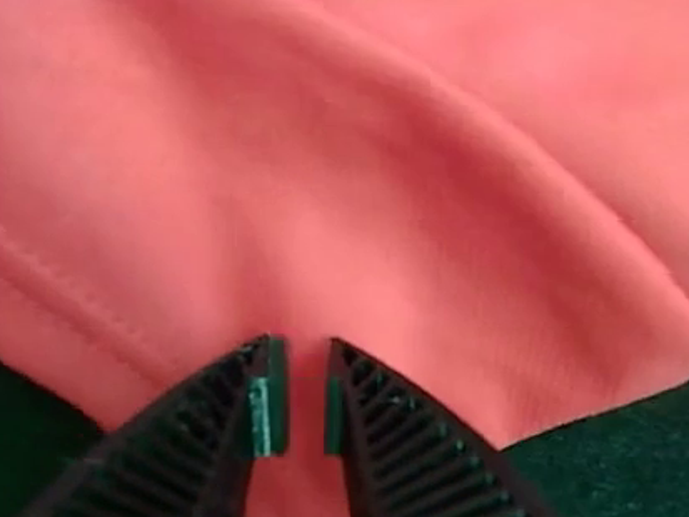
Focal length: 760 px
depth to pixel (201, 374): 11.4cm
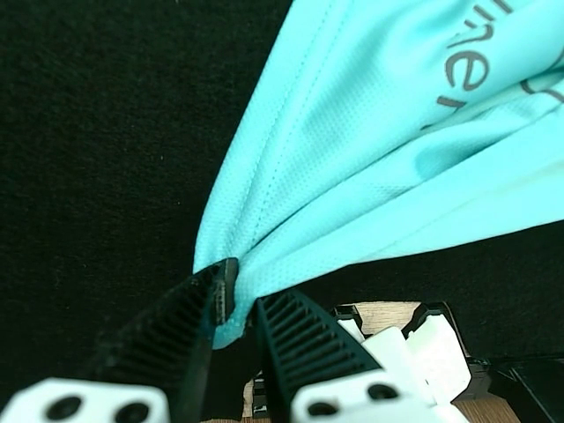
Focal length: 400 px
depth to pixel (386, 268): 22.5cm
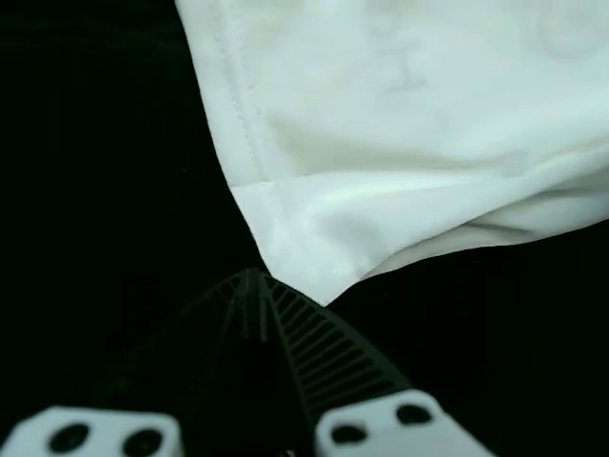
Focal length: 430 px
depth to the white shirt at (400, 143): 15.4cm
